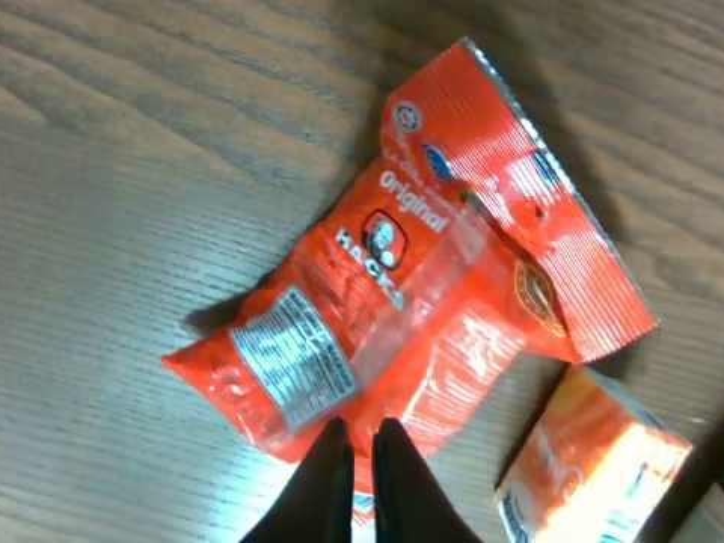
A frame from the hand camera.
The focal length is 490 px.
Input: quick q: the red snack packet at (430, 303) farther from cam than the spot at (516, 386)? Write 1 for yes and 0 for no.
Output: 0
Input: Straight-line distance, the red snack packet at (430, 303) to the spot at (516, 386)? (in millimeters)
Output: 74 mm
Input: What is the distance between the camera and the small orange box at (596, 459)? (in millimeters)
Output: 168 mm
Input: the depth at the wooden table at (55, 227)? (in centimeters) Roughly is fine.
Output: 19 cm
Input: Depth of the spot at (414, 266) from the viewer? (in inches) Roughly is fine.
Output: 6 in
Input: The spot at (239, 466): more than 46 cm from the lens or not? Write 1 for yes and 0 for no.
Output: 0
